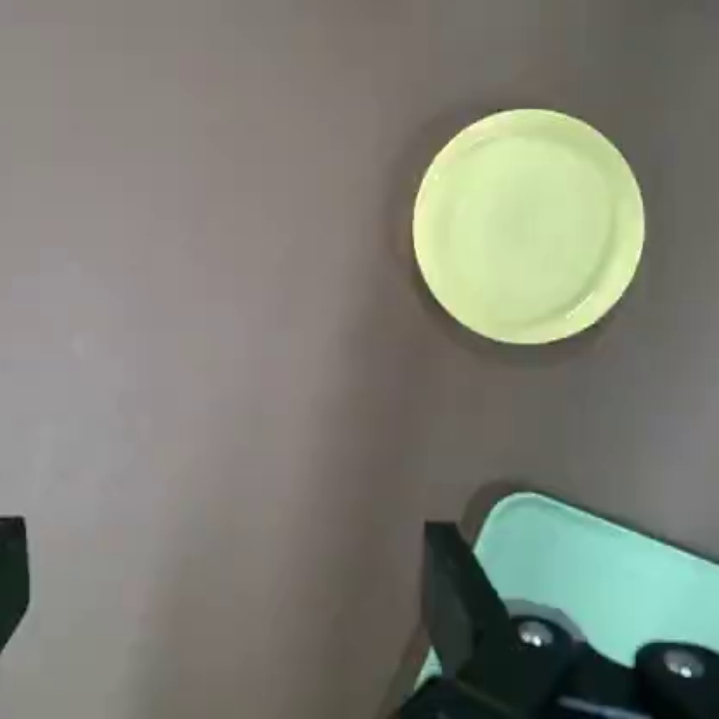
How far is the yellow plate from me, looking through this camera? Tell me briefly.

Seen from the camera, the yellow plate lies at a depth of 0.546 m.

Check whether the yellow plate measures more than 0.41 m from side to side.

No

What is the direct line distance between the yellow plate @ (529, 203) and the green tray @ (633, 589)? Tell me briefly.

The Euclidean distance from the yellow plate @ (529, 203) to the green tray @ (633, 589) measures 0.335 m.

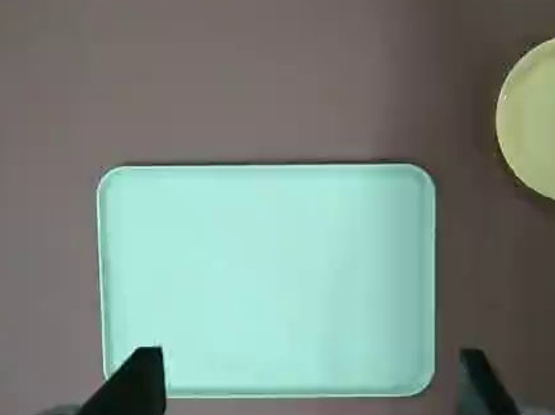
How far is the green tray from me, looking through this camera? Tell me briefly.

Seen from the camera, the green tray lies at a depth of 0.578 m.

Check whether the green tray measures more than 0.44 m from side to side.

No

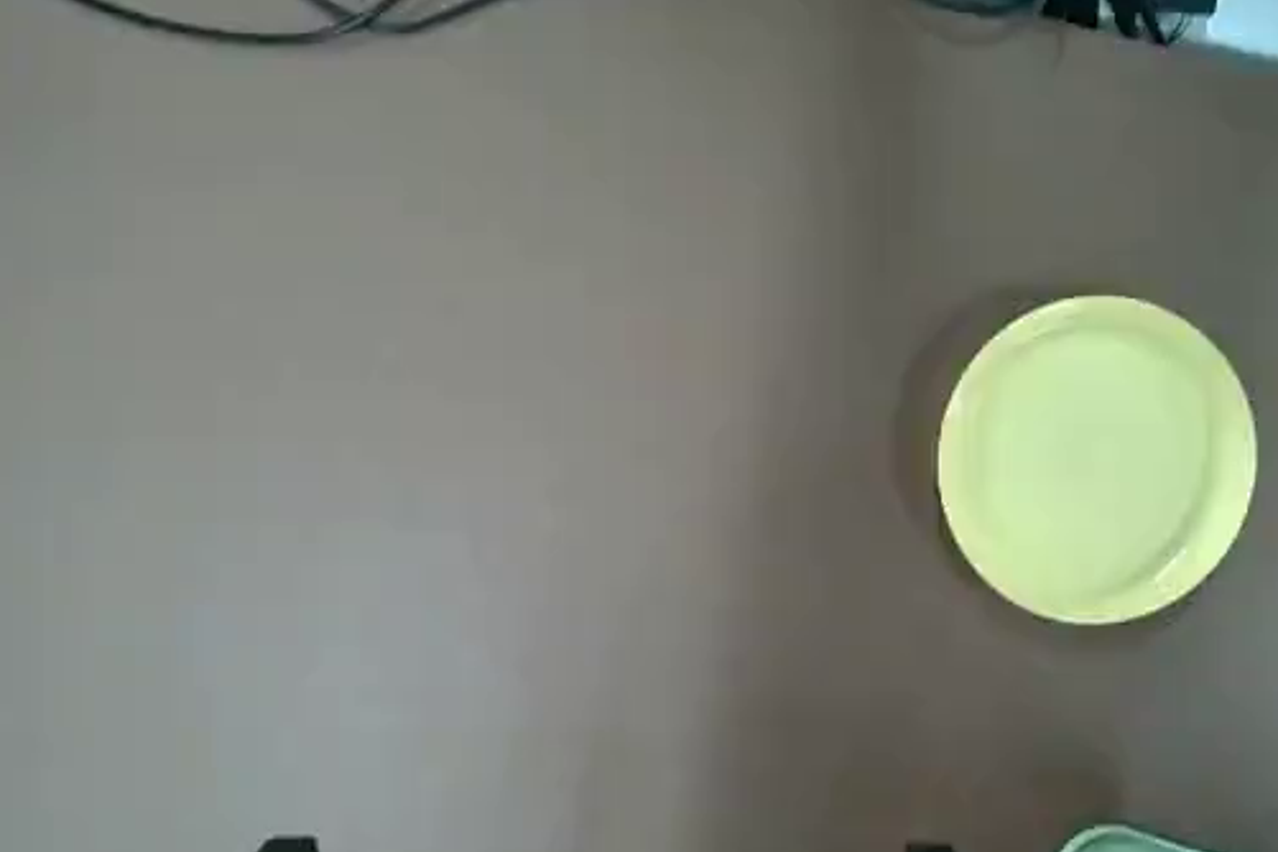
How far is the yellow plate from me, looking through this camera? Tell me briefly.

Seen from the camera, the yellow plate lies at a depth of 0.575 m.

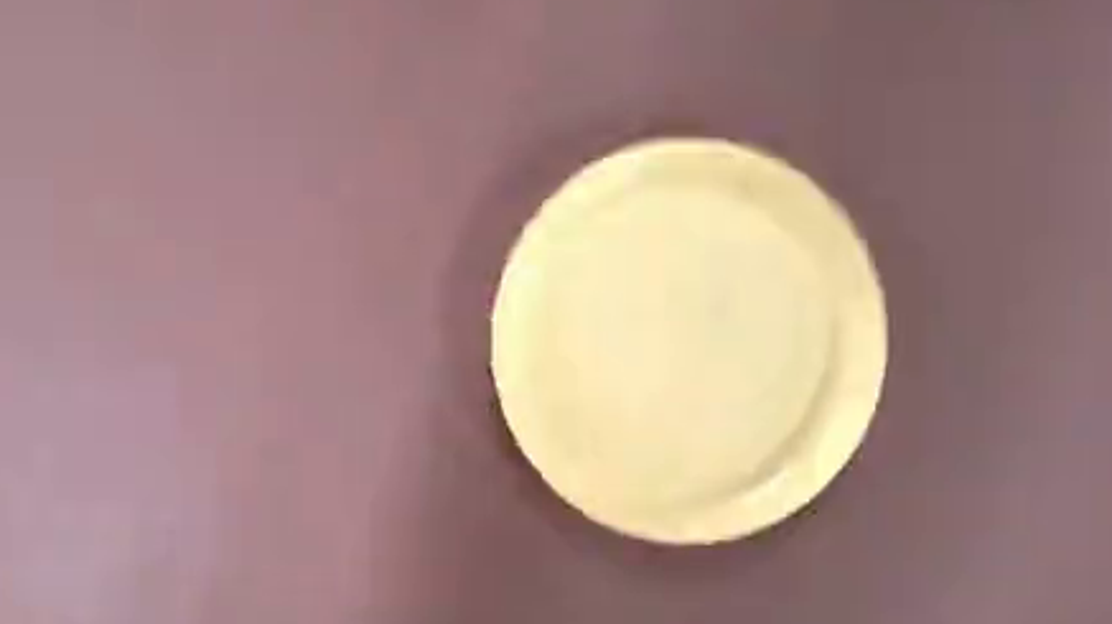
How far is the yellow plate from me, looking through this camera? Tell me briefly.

Seen from the camera, the yellow plate lies at a depth of 0.472 m.

